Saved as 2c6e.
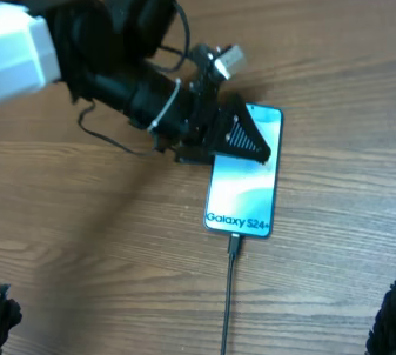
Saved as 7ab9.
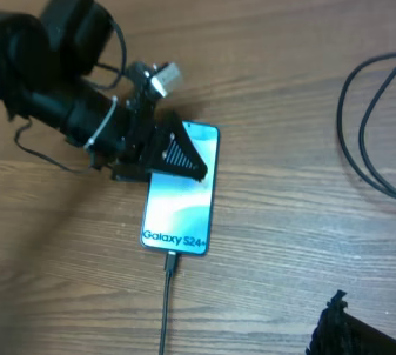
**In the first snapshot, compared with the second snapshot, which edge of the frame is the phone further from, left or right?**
left

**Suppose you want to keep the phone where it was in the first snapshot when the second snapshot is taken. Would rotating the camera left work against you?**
no

